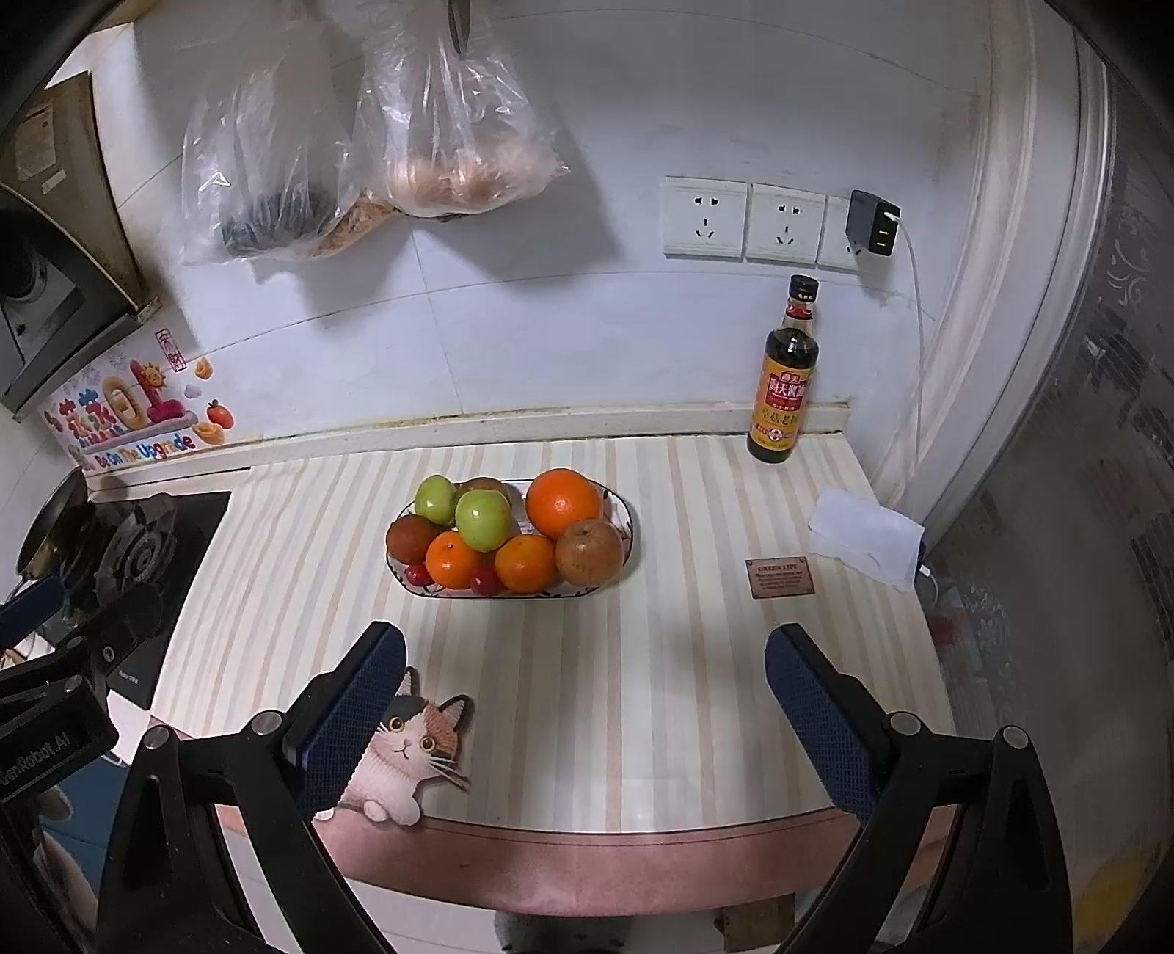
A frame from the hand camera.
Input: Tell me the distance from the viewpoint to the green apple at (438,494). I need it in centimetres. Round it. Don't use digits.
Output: Forty-eight centimetres
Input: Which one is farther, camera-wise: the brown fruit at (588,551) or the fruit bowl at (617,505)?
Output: The fruit bowl
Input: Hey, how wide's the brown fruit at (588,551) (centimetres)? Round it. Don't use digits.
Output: Six centimetres
